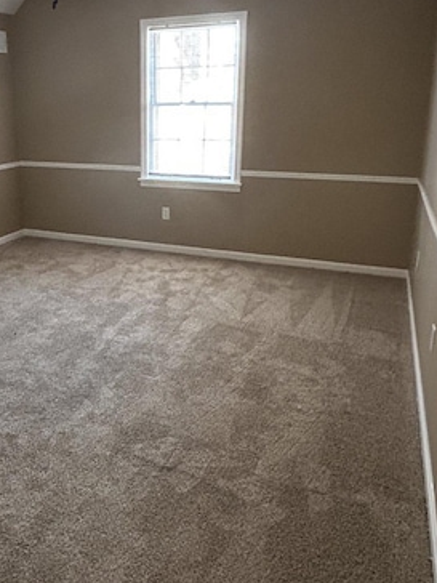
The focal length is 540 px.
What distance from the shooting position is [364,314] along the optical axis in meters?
4.00

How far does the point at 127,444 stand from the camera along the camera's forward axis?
7.98ft

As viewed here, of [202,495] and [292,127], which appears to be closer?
[202,495]

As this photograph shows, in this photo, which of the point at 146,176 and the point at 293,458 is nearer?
the point at 293,458

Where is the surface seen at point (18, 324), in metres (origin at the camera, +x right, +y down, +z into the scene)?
(-1.37, 0.21, 3.50)

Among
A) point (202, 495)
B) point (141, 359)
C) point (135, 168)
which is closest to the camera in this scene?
point (202, 495)

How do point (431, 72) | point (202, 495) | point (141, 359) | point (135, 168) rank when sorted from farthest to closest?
point (135, 168) > point (431, 72) > point (141, 359) > point (202, 495)

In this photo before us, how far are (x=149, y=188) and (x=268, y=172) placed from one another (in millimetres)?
1122

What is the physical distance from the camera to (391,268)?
4.76 meters

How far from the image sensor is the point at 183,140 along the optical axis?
4976mm

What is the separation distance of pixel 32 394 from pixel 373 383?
178 cm

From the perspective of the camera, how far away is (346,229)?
4.76 m

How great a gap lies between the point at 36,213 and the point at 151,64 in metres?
1.99

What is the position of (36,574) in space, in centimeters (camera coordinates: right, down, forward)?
(-61, 90, 176)

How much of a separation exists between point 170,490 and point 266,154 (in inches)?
128

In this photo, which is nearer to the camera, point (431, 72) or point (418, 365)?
point (418, 365)

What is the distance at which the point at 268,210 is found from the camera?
4870 millimetres

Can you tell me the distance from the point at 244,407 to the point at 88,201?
3261mm

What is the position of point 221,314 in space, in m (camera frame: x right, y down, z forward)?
(-0.02, 0.13, 3.85)

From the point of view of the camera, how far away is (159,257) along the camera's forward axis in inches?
200

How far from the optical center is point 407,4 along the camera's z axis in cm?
411

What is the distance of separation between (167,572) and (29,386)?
52.0 inches

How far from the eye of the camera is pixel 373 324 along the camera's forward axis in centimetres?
385
